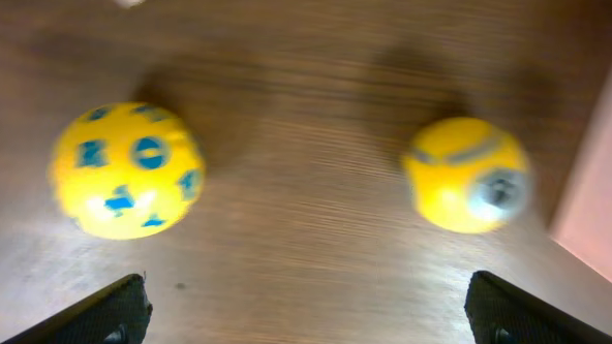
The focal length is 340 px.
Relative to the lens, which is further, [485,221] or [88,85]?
[88,85]

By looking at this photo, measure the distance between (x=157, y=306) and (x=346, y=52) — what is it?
0.690ft

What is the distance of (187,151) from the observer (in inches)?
6.46

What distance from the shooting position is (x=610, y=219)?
17.9 cm

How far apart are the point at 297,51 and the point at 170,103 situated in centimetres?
7.8

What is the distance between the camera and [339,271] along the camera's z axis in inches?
9.01

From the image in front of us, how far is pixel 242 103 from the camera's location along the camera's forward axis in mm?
192

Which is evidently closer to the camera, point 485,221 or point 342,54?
point 485,221

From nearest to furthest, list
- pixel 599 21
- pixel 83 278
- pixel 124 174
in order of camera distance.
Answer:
pixel 124 174 < pixel 599 21 < pixel 83 278

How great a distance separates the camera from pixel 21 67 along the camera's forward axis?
0.605ft

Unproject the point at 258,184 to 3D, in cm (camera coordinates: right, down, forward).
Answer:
(-2.9, 0.8, 20.8)

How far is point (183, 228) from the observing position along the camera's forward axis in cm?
21.7

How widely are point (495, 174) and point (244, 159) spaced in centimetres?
13.4

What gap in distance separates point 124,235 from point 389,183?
0.483 ft

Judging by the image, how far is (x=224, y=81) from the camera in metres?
0.188

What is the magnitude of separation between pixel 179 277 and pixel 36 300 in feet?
0.332

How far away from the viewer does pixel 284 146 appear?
0.658 ft

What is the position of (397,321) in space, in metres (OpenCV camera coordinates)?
(0.067, 0.110, 0.243)

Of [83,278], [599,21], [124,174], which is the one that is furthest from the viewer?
[83,278]

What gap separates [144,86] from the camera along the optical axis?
0.618 ft

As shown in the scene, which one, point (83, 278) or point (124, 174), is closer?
point (124, 174)

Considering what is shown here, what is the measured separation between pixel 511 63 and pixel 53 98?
0.260 metres

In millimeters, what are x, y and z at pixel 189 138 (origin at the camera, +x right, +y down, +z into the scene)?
(-59, -17, 172)
